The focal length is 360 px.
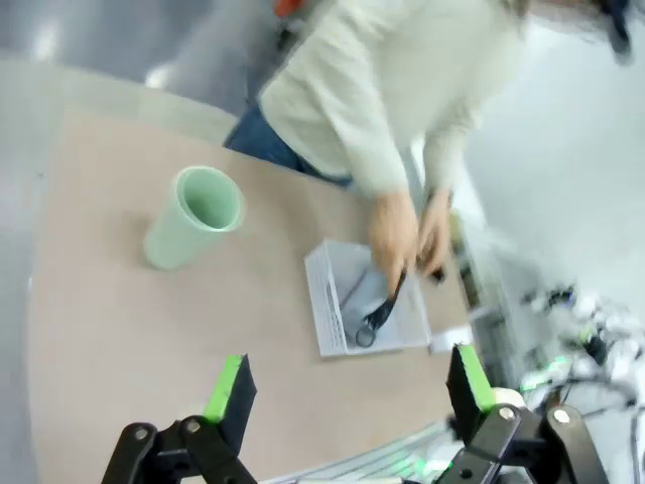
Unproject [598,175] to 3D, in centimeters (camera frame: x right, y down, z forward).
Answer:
(235.9, -73.9, 253.3)

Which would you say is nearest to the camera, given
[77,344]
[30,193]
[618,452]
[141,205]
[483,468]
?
[483,468]

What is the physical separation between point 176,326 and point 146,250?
118 mm

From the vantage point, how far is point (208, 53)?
2.160 meters

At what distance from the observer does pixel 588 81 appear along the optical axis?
1853 millimetres

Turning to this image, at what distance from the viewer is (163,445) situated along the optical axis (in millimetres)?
90

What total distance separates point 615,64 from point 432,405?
2.513 metres

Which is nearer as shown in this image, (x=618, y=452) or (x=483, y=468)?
(x=483, y=468)

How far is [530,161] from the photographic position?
8.986ft

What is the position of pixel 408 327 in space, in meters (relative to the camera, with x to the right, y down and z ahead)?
(0.169, 0.144, 0.757)

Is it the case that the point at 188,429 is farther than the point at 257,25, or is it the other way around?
the point at 257,25

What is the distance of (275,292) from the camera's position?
63.2 centimetres

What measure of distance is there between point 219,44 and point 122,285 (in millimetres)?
2503

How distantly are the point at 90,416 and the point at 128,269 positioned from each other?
0.686ft

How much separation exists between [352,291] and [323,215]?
0.183 metres

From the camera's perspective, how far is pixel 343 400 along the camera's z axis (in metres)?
0.646

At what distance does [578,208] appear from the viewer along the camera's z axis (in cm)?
270.2

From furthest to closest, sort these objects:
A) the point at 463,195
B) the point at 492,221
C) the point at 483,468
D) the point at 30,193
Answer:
the point at 492,221 > the point at 463,195 > the point at 30,193 > the point at 483,468

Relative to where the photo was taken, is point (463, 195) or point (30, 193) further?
point (463, 195)

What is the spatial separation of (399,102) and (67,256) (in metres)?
0.648

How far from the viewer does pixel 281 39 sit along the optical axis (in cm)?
273.0

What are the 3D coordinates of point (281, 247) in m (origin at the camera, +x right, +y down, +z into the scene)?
(-0.091, -0.024, 0.683)

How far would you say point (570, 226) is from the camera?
9.093ft
